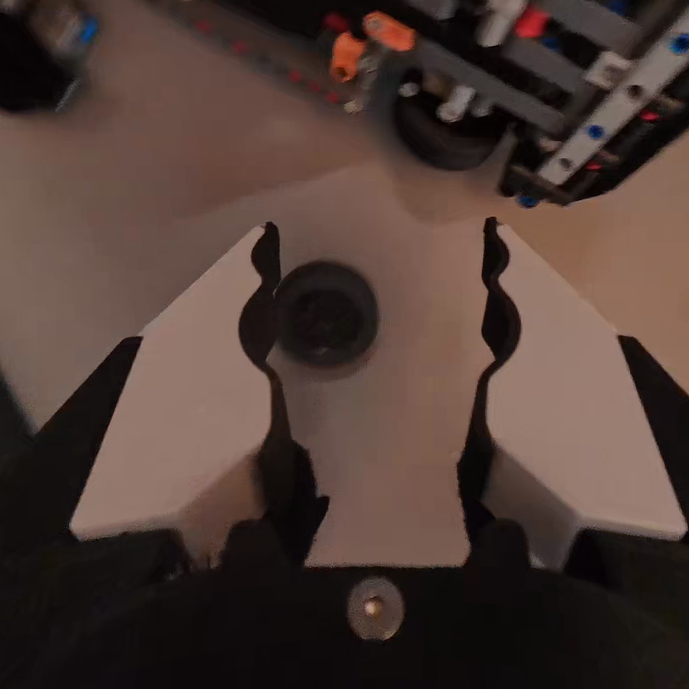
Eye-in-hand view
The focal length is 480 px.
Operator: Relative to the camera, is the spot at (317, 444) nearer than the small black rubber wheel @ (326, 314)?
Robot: No
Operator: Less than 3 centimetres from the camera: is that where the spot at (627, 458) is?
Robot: No
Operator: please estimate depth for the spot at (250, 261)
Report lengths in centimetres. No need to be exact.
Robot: 11 centimetres, roughly.
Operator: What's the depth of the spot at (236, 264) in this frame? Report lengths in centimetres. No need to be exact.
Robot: About 11 centimetres.
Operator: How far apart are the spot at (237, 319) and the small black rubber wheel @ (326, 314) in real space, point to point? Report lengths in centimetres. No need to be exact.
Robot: Roughly 10 centimetres in a straight line.
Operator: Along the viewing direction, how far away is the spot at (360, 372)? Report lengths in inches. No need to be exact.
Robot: The spot at (360, 372) sits about 9 inches away.
